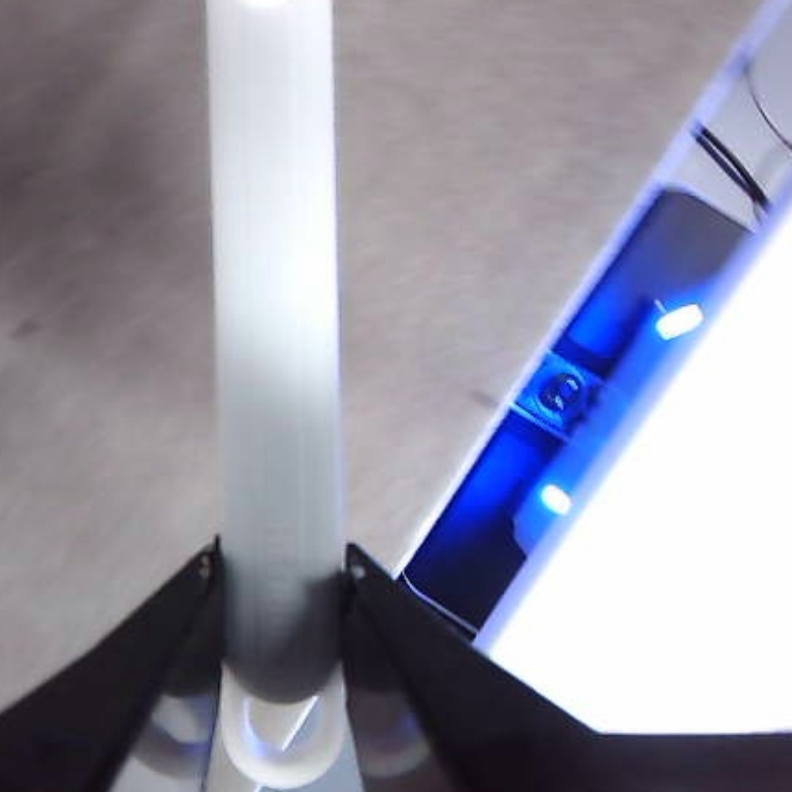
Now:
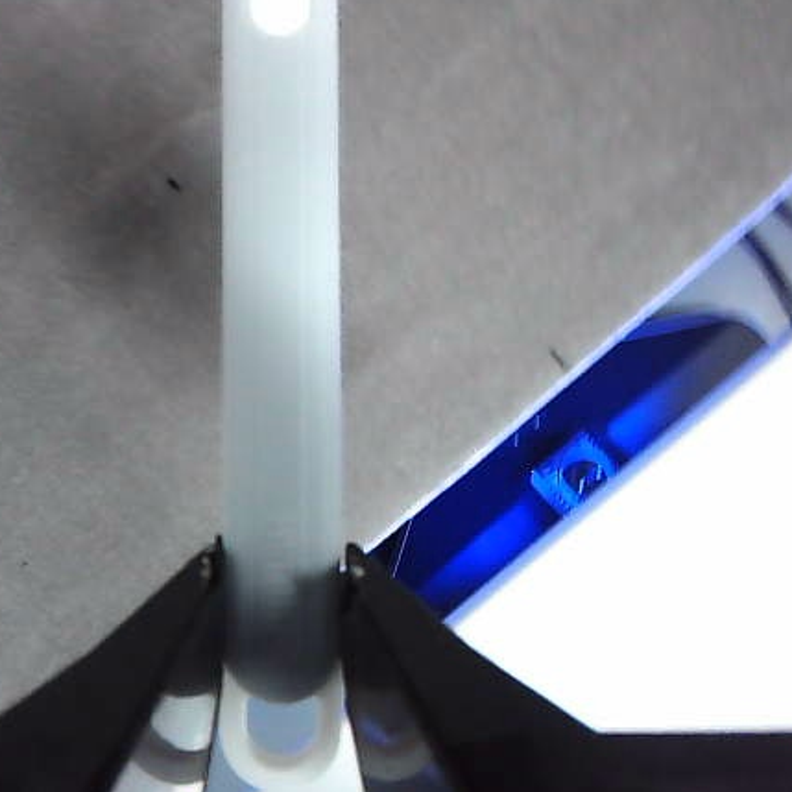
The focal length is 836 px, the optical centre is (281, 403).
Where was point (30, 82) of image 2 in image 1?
out of view
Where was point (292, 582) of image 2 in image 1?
moved
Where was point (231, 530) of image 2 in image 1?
moved
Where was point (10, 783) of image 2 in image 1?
on the gripper
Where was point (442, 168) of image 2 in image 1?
hidden
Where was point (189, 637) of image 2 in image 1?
on the gripper
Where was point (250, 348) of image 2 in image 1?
moved
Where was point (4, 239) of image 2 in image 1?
out of view
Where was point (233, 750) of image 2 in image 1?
moved
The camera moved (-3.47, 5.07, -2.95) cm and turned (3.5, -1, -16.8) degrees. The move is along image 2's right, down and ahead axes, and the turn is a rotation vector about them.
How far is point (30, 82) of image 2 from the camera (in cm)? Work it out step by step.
Same point in image 1: out of view, so can't triangulate
Estimated depth: about 32.9 cm
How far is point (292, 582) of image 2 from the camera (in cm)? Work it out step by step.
Same point in image 1: it moved, so can't triangulate
Estimated depth: about 11.5 cm
